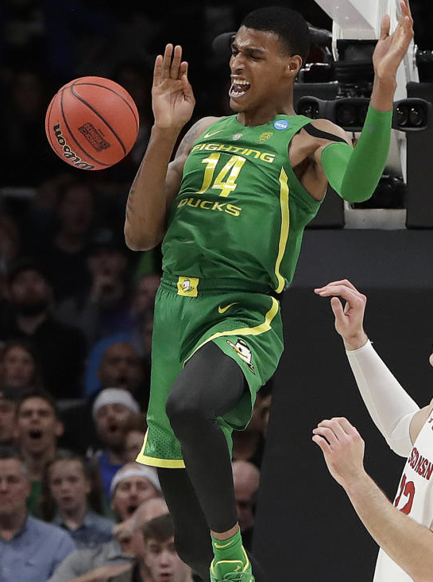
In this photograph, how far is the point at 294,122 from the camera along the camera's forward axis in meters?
12.0

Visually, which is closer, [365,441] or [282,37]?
[282,37]

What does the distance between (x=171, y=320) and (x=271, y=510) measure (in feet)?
7.54

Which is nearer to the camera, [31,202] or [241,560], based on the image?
[241,560]

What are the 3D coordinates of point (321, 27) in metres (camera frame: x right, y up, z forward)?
(0.75, 1.88, 24.65)

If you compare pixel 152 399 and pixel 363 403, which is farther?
pixel 363 403

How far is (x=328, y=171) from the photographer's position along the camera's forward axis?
37.7 ft

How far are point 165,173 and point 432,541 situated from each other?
2.17m

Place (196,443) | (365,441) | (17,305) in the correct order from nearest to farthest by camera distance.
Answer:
(196,443) → (365,441) → (17,305)

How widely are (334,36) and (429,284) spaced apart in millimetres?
1200

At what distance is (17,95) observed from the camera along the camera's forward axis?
27304mm

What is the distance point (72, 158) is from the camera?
11666 mm

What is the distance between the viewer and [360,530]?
1398cm

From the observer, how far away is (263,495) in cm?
1409

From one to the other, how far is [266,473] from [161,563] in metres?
4.01

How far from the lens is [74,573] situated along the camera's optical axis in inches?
745

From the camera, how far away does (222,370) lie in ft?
37.0

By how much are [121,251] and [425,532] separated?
15.2 m

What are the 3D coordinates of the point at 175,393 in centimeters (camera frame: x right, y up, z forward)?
(-13, -33, 1117)

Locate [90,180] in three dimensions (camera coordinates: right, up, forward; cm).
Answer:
(-97, 84, 2654)

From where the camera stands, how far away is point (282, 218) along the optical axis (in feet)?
38.9

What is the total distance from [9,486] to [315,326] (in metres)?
5.47

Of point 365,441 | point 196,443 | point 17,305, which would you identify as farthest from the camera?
point 17,305
